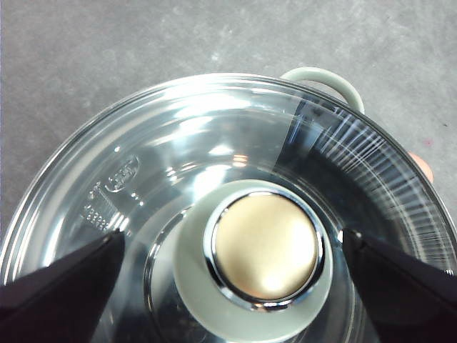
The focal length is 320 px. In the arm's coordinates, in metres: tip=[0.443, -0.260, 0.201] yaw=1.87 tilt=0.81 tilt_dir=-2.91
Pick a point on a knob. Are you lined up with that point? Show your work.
Knob: at (260, 246)
Spot straight below the gripper: (233, 237)
Offset right in the picture ~ 0.010 m
Offset up in the picture ~ -0.005 m
Picture right, in the arm's axes = (cos(yaw), sin(yaw)) = (cos(1.87), sin(1.87)) = (-0.295, 0.956)
Picture up, in the arm's axes = (-sin(yaw), cos(yaw)) = (-0.956, -0.295)
Move = offset right * picture right + offset up * picture up = 0.010 * (-0.295, 0.956) + (-0.005) * (-0.956, -0.295) = (0.002, 0.011) m
Goal = tip + move = (0.443, -0.260) + (0.002, 0.011) = (0.445, -0.249) m
Distance to move = sqrt(0.002**2 + 0.011**2) = 0.011 m
Lined up (within 0.02 m)? 0.011 < 0.02, so yes
